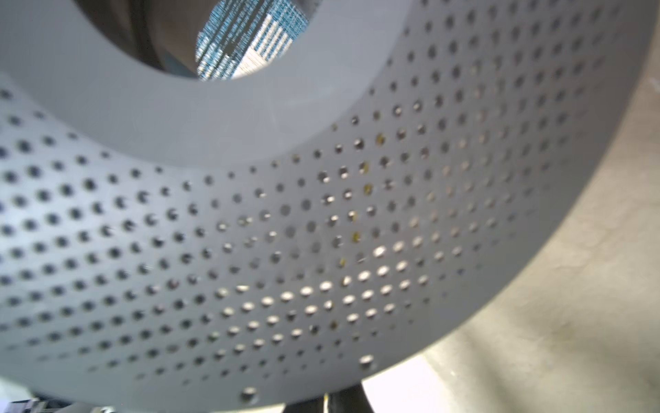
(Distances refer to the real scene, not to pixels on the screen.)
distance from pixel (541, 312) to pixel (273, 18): 58 cm.
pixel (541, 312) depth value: 10 cm.
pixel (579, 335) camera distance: 9 cm.
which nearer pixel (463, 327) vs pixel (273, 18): Pixel (463, 327).
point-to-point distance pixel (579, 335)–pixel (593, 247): 3 cm.
